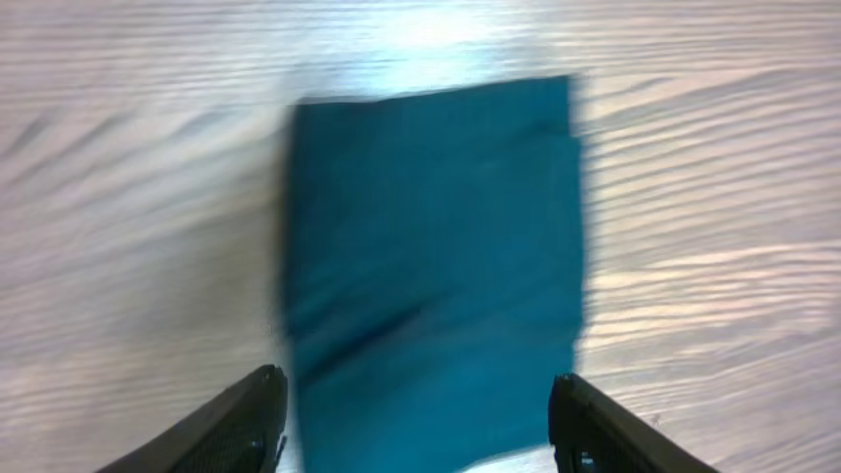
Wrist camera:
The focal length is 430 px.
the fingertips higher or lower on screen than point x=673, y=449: higher
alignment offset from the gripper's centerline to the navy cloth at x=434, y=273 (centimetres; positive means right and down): 1, 5
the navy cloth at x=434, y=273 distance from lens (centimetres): 24
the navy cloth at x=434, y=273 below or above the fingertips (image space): above
